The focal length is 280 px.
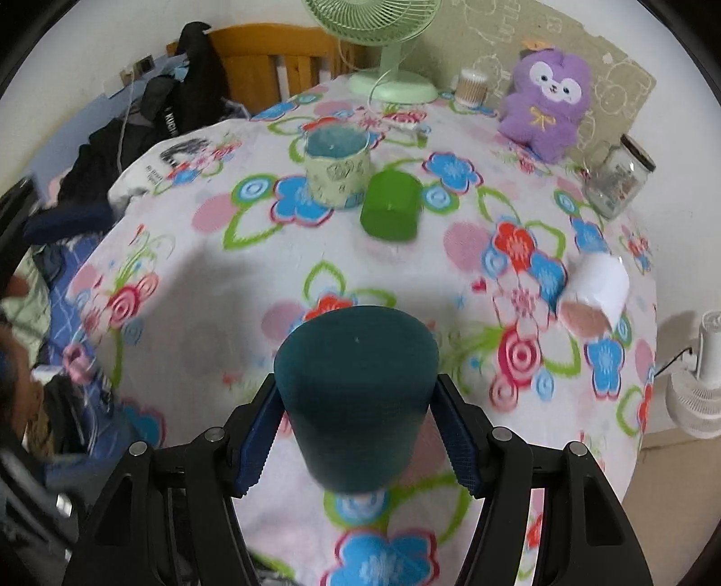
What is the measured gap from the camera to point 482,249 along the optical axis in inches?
10.03

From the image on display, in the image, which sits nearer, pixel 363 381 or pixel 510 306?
pixel 363 381

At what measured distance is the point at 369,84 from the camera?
37.8 cm

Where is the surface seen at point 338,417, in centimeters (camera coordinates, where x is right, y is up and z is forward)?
(-0.7, -3.8, 9.2)

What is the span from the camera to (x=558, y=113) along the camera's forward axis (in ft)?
0.873

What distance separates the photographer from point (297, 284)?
23.2 cm

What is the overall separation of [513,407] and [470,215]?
0.654ft

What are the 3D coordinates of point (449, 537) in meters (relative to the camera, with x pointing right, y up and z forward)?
(0.071, -0.176, 0.151)

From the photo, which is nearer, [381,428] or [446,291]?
[381,428]

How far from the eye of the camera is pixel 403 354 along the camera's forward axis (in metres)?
0.100

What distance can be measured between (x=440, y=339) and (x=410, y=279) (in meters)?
0.058

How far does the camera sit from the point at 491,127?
374mm

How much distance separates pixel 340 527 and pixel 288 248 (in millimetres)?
239

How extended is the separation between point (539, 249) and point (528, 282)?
0.055 metres

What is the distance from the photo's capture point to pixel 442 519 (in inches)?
6.23

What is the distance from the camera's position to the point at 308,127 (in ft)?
1.106

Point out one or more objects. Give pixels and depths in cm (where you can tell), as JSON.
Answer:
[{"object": "flowered tablecloth", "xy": [225, 288], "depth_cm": 22.9}, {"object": "purple plush toy", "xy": [547, 102]}, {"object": "small container", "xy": [471, 88], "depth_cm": 36.3}, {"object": "wooden chair", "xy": [271, 58]}, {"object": "dark teal cup", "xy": [356, 387], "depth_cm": 9.2}, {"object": "white cup", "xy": [595, 293], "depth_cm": 17.6}]

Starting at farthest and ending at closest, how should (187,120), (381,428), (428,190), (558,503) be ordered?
(187,120) → (428,190) → (381,428) → (558,503)
